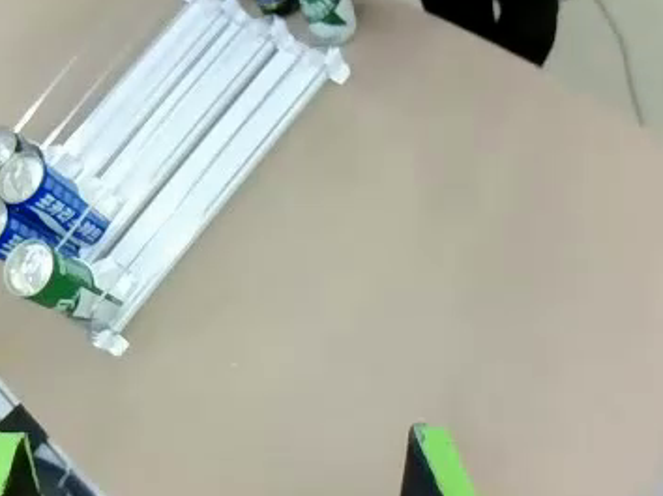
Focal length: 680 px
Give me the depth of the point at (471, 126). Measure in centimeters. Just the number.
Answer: 66.0
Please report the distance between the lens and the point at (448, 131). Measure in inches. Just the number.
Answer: 26.1
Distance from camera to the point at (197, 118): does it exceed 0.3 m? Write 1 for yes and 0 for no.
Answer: 1
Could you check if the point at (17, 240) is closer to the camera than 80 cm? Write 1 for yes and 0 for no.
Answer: 1
